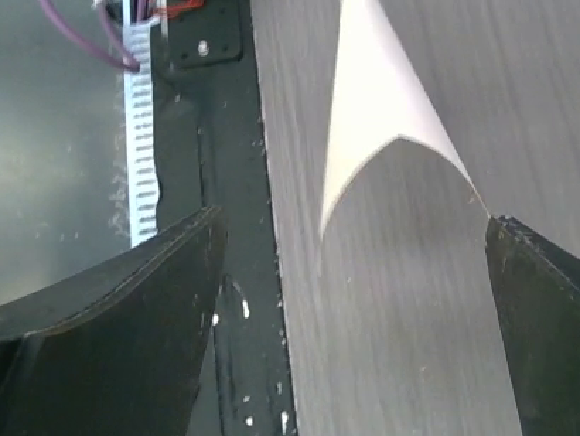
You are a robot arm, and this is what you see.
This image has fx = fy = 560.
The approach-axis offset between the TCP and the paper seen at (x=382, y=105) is 0.050 m.
